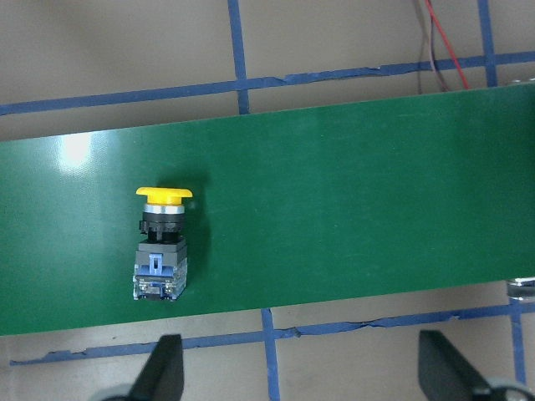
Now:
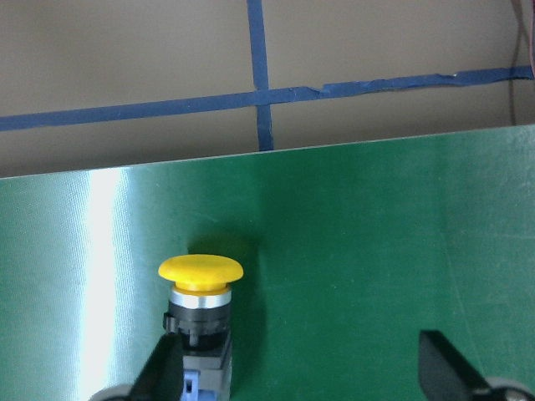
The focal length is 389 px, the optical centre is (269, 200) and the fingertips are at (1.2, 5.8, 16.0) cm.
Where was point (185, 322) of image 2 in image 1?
[153, 223]
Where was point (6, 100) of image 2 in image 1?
[50, 88]
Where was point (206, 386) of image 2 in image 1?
[167, 263]
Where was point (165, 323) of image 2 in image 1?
[140, 226]
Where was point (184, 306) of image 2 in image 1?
[152, 212]
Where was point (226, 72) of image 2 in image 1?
[215, 66]
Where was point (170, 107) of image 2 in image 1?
[174, 92]
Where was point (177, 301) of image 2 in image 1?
[148, 210]
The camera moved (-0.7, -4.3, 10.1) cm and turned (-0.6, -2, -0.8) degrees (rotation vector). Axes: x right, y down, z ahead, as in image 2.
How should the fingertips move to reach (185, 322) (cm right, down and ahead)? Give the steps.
Same point in image 1: (153, 223)
Lens distortion: small
Without the rotation = (153, 223) rotated by (0.6, 2, 0.8) degrees = (167, 217)
Parallax in y = 217 − 322 = -105 px
Pixels from centre = 217 − 200 = 17 px
Depth = (focal length × move down − pixels from centre × move ahead) / parallax = (389 × (-4.3) − 17 × 10.1) / (-105) = (-1672.7 − 171.7) / (-105) = -1844.4 / (-105) = 17.6 cm
Right of the camera = (x − centre x) × depth / focal length = (185 − 269) × 17.6 / 389 = -3.8 cm
Down from the camera = (y − centre y) × depth / focal length = (322 − 200) × 17.6 / 389 = 5.5 cm
From the fingertips = (right, down, depth) − fingertips = (-3.8, 5.5, 17.6) − (1.2, 5.8, 16.0) = (-5.0, -0.3, 1.6) cm
Would the fingertips close on that exact spot? maybe
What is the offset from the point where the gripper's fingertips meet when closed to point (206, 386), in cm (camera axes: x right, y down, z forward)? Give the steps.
Same point in image 1: (167, 263)
Lens distortion: small
Without the rotation = (167, 263) rotated by (0.6, 2, 0.8) degrees = (181, 257)
Parallax in y = 257 − 386 = -129 px
Pixels from centre = 257 − 200 = 57 px
Depth = (focal length × move down − pixels from centre × move ahead) / parallax = (389 × (-4.3) − 57 × 10.1) / (-129) = (-1672.7 − 575.7) / (-129) = -2248.4 / (-129) = 17.4 cm
Right of the camera = (x − centre x) × depth / focal length = (206 − 269) × 17.4 / 389 = -2.8 cm
Down from the camera = (y − centre y) × depth / focal length = (386 − 200) × 17.4 / 389 = 8.3 cm
From the fingertips = (right, down, depth) − fingertips = (-2.8, 8.3, 17.4) − (1.2, 5.8, 16.0) = (-4.0, 2.5, 1.4) cm
Would the fingertips close on that exact spot? no
